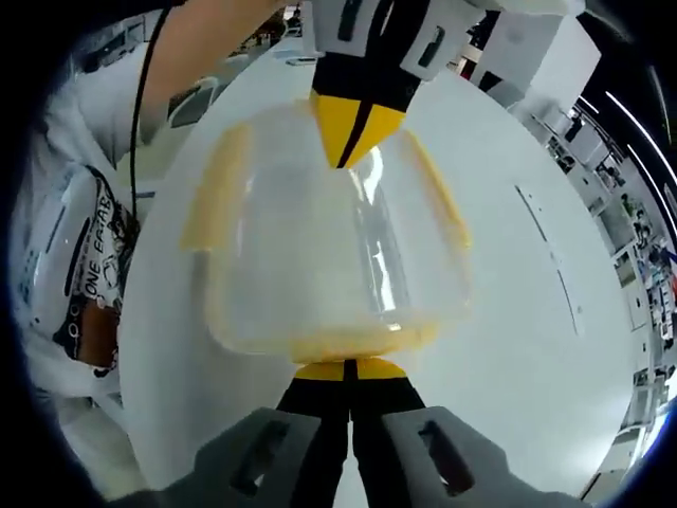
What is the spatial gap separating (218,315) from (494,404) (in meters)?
0.253

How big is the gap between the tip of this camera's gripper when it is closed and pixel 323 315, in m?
0.048

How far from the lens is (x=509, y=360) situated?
0.166 m

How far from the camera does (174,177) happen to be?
0.200 m

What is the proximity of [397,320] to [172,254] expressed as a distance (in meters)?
0.208

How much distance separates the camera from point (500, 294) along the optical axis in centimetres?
20.1

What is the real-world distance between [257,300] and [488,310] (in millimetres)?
211

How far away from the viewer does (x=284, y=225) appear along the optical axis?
0.193 metres

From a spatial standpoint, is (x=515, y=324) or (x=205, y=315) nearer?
(x=205, y=315)

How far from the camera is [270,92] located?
1.095 ft

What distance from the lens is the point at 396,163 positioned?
266 mm

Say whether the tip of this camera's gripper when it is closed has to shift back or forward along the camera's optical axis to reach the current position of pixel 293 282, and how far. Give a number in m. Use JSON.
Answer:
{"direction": "forward", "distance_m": 0.043}

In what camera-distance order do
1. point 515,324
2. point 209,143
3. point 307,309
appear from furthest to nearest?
point 209,143 → point 515,324 → point 307,309

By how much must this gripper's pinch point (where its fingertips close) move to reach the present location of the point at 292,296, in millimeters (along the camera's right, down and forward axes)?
(-56, -25, 37)

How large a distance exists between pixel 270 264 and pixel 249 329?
0.056 m

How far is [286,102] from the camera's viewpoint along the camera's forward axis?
1.032 ft

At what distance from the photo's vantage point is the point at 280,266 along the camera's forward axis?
17.5 centimetres

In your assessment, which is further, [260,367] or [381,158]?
[381,158]

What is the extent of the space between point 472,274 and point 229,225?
0.242 m

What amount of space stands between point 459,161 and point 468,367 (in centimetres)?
30.3

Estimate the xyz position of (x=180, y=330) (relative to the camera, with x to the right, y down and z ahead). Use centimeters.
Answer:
(-13.5, 5.8, 13.2)

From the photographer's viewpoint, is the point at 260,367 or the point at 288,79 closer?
the point at 260,367

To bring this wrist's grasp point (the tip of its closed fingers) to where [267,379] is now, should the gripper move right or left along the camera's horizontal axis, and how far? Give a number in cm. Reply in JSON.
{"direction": "left", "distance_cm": 7.0}

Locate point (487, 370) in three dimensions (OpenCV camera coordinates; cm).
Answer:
(12.6, 10.5, 15.8)

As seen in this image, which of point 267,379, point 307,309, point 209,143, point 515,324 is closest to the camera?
point 267,379

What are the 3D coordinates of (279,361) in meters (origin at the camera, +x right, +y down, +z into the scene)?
(-0.050, 0.074, 0.140)

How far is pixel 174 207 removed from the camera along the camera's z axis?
181 mm
